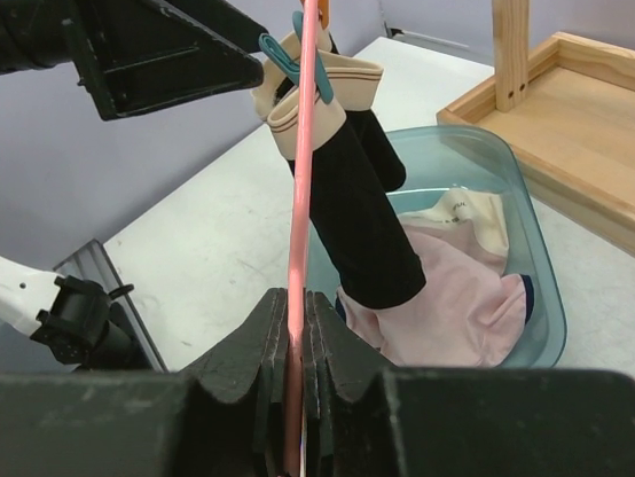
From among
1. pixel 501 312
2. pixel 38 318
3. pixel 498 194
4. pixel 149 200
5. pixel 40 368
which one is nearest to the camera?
pixel 501 312

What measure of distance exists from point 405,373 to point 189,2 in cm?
32.0

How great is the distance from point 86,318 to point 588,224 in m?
0.587

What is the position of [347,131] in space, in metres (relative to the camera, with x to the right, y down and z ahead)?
(0.020, -0.072, 0.304)

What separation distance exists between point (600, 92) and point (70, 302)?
2.464 ft

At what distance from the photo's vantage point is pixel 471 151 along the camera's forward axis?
0.580 metres

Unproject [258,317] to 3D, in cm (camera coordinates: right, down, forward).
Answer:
(-1.5, 1.9, 11.0)

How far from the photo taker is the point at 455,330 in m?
0.448

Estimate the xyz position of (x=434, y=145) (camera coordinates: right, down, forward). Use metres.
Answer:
(0.154, -0.123, 0.598)

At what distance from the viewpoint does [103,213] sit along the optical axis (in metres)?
0.791

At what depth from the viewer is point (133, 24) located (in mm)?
214

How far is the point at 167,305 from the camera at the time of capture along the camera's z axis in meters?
0.655

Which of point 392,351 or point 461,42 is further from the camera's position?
point 461,42

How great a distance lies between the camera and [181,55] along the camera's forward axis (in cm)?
22.5

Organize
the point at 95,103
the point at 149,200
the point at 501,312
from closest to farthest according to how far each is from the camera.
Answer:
the point at 95,103
the point at 501,312
the point at 149,200

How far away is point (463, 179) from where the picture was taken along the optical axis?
598 millimetres

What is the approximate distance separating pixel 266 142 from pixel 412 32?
0.391 meters

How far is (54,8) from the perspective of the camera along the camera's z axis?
199mm

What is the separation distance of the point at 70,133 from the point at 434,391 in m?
0.794

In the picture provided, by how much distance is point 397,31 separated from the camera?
962 mm

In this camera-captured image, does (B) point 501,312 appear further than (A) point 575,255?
No

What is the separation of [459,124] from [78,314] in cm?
52.2

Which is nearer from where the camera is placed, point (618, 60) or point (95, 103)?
point (95, 103)
